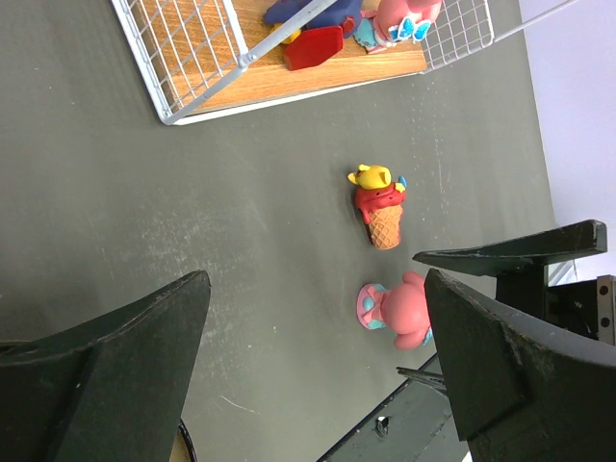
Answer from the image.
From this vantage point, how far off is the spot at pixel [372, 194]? approx. 0.291 metres
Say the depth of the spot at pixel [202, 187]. approx. 0.221 metres
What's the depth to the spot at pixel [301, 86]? approx. 0.265 metres
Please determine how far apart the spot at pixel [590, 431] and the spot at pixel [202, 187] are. approx. 0.203 metres
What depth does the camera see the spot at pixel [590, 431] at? approx. 0.061 metres
